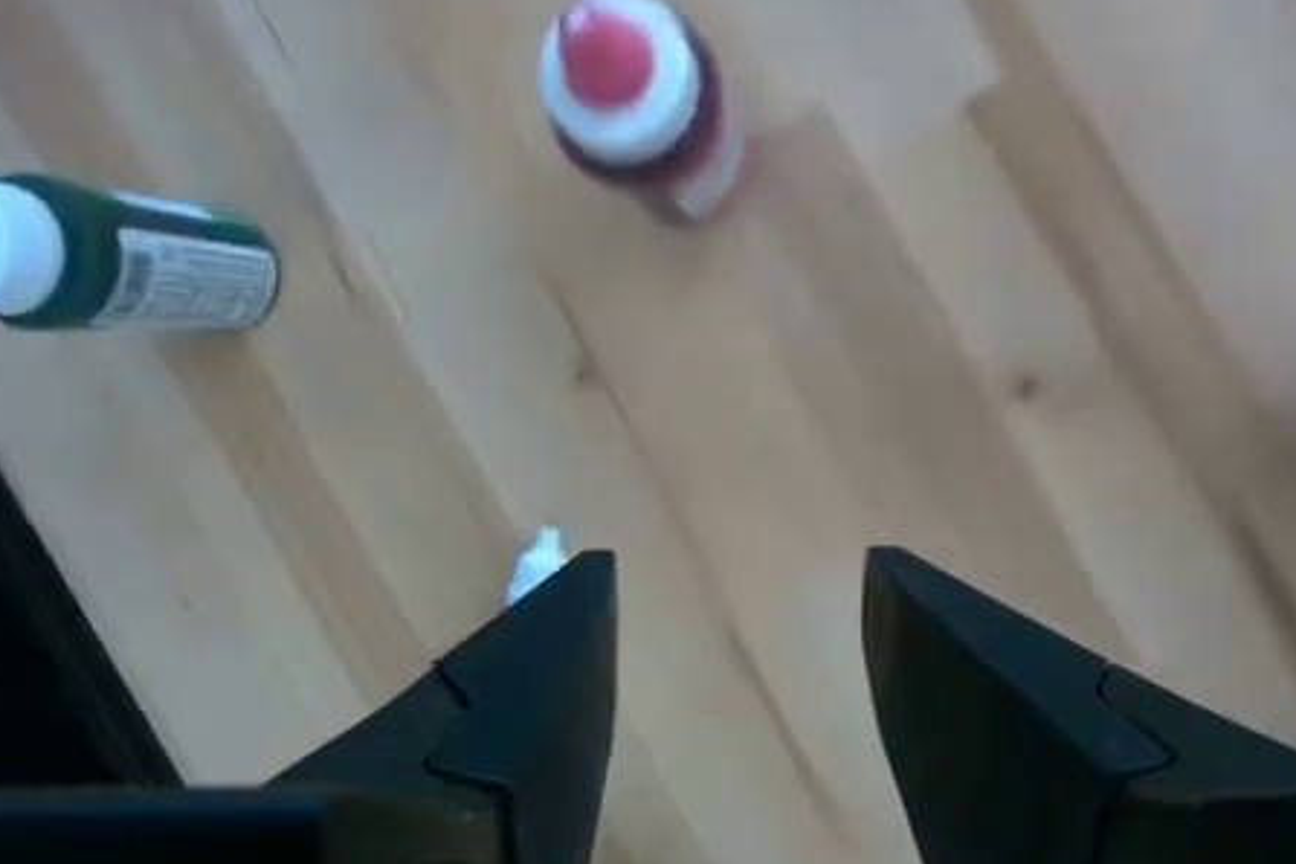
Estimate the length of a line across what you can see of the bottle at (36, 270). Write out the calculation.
Real size ≈ 3.3 cm
Edges: (26, 327), (54, 179)
Size in the image = √((54 - 26)² + (327 - 179)²) = 151 px
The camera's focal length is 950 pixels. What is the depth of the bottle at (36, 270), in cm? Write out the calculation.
Distance from the camera = focal length · real size / size in the image = 950 · 3.3 / 151 = 20.8 cm
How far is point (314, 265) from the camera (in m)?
0.277
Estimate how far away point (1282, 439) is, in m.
0.241
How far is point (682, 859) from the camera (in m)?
0.278
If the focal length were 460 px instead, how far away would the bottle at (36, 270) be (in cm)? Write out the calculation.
Distance from the camera = focal length · real size / size in the image = 460 · 3.3 / 151 = 10.1 cm
